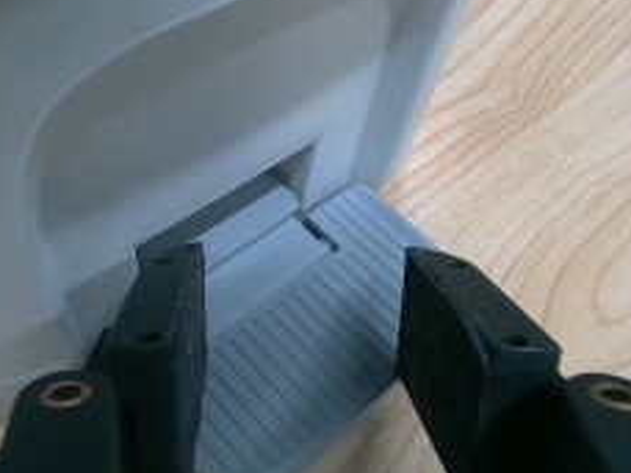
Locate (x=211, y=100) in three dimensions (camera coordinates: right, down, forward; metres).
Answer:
(-0.014, -0.018, 0.080)

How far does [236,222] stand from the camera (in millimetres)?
114

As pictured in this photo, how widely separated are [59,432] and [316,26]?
0.203 ft

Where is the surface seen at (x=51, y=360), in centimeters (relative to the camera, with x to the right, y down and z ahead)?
(-3.8, 1.8, 8.2)

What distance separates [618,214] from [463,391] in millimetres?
103

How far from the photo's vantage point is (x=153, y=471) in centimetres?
7.0

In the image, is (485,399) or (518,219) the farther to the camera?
(518,219)

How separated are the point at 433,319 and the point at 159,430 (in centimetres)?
4.1

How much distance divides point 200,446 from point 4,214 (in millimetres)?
55

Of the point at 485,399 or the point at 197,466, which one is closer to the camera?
the point at 485,399

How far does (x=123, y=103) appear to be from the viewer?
0.067 m

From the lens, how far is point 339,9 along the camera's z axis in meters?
0.085

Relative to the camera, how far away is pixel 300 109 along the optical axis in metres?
0.101

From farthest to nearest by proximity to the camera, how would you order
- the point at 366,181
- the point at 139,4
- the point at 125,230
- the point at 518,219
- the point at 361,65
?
the point at 518,219 → the point at 366,181 → the point at 361,65 → the point at 125,230 → the point at 139,4

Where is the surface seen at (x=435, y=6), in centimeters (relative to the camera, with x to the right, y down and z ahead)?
(2.0, -3.8, 10.5)

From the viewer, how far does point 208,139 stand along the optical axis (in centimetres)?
8.7

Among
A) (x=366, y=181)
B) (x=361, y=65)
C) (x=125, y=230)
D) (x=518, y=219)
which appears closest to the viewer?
(x=125, y=230)

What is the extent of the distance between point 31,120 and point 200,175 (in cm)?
3.6

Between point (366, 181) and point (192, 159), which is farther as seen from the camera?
point (366, 181)

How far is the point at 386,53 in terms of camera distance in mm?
111

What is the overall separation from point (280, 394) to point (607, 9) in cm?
18.3

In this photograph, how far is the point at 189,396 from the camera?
0.077m

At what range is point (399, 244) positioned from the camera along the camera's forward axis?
118mm
